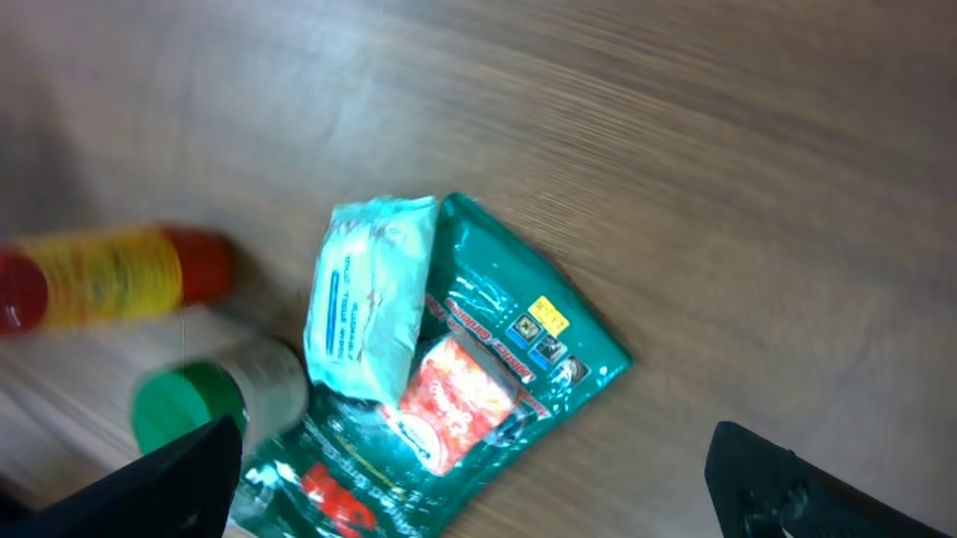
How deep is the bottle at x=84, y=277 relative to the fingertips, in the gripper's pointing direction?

Roughly 14.7 cm.

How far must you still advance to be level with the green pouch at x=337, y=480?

Roughly 16.4 cm.

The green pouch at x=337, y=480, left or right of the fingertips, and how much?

Left: 9.3 cm.

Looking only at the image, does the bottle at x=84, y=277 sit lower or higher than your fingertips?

Higher.

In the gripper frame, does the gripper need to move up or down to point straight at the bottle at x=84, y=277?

Down.

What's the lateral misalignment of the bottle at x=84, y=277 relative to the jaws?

Left: 19.9 cm.

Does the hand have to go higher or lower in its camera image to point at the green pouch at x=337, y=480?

Down.

